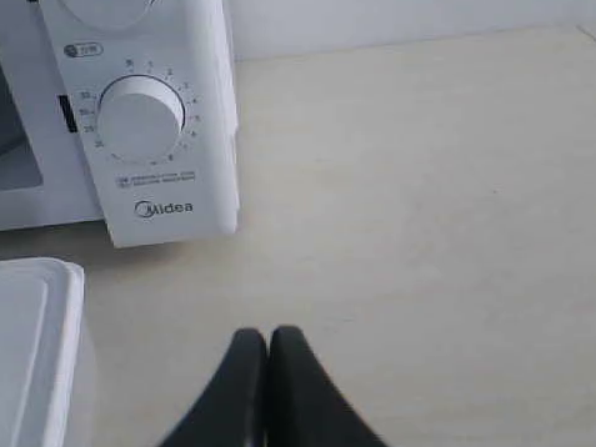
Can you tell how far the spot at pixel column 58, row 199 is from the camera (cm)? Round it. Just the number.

40

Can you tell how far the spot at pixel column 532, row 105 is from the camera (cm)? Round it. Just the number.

54

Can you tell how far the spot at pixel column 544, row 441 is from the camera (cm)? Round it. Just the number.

29

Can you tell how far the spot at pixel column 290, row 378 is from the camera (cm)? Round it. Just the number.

9

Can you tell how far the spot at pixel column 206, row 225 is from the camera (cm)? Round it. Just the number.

39

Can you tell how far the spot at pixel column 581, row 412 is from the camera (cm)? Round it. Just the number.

30

